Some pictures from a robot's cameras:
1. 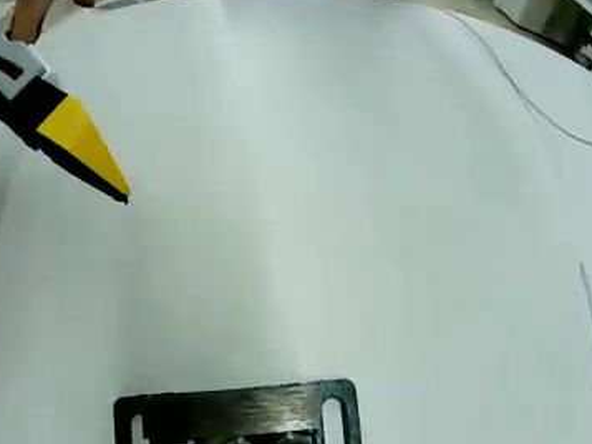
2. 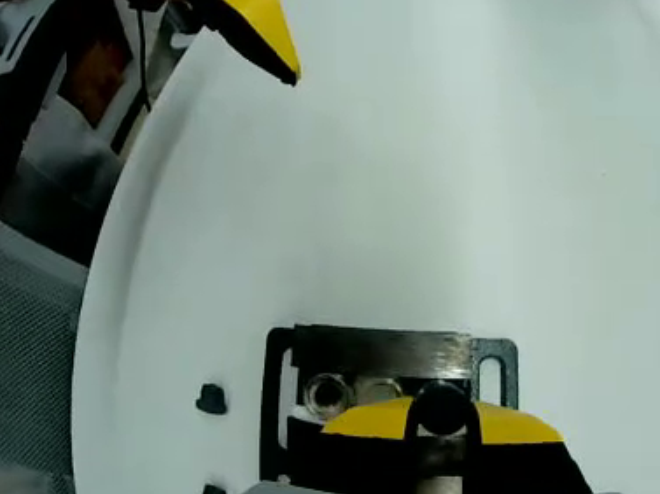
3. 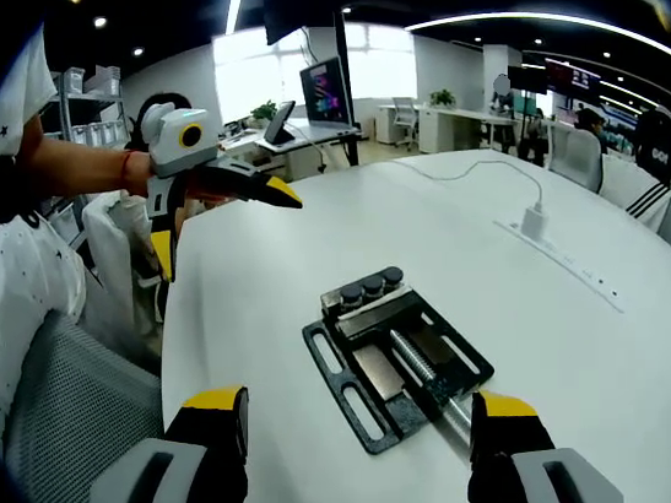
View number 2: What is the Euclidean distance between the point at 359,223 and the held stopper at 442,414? 13.2 centimetres
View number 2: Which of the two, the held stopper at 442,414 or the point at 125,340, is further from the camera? the point at 125,340
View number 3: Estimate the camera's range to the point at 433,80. 425.4 centimetres
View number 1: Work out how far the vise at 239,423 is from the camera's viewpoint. 12.9 centimetres
